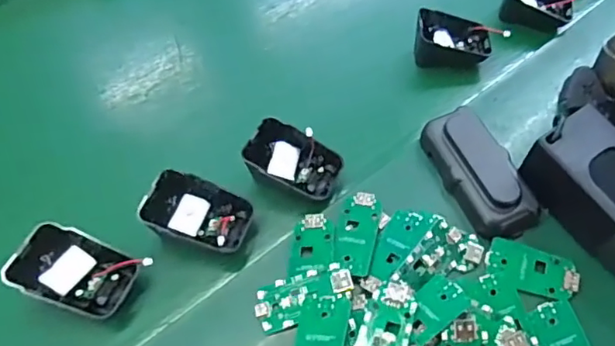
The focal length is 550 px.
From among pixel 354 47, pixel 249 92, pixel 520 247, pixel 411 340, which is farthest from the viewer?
pixel 249 92

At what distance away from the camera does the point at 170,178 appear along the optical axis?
1.320ft

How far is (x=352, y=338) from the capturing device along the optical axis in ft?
1.128

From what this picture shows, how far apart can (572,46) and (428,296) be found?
0.932 feet

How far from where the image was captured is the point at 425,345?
0.338 metres

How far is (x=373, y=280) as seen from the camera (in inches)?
14.46

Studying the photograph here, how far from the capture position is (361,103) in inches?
21.89

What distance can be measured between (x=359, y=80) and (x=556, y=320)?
0.984 feet

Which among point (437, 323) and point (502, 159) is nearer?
point (437, 323)

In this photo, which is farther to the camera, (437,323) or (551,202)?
(551,202)

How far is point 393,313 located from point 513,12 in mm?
322

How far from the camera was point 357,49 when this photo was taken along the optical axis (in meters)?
0.545

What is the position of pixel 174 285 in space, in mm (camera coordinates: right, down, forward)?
(-90, 78, 414)

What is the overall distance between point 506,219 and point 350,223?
111 mm

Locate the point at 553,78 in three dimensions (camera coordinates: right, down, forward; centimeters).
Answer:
(22.2, -8.5, 46.4)

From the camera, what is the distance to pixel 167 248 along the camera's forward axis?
0.427 m

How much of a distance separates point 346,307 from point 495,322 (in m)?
0.097

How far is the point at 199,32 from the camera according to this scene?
0.755 metres

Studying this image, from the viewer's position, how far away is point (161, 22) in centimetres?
72.5

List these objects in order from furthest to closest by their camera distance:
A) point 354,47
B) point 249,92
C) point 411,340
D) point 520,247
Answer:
point 249,92 > point 354,47 > point 520,247 > point 411,340

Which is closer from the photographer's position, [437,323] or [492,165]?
[437,323]

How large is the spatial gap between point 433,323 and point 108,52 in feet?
1.744

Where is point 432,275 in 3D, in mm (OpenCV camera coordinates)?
(86, 70, 369)
